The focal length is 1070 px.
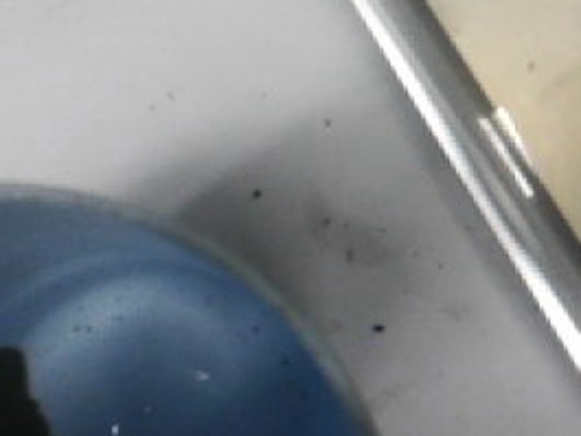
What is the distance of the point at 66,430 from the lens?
7.10 inches

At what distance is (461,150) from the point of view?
0.151 metres

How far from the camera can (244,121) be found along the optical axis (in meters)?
0.182

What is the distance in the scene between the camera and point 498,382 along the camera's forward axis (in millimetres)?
177

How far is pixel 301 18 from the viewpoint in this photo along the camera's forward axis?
0.182 m

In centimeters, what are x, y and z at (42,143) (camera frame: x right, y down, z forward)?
(-4.1, -1.2, 18.5)

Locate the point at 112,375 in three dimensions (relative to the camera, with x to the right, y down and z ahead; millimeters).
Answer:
(-28, 26, 180)

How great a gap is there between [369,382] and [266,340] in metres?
0.018

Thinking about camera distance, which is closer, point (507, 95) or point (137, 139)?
point (507, 95)

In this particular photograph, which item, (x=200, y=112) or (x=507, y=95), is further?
(x=200, y=112)

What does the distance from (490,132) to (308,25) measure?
49mm

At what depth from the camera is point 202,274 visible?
0.178 m

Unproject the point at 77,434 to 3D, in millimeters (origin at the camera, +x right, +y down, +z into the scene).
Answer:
(-34, 35, 180)

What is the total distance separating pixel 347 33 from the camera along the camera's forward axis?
7.15 inches

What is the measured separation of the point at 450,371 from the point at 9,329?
7.0 cm

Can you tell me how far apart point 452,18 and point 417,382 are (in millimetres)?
65

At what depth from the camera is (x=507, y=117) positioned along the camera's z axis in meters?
0.143

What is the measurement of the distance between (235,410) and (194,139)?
0.045 meters

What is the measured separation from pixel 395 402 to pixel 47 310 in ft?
0.189

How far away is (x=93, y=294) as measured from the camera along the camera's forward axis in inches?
7.01
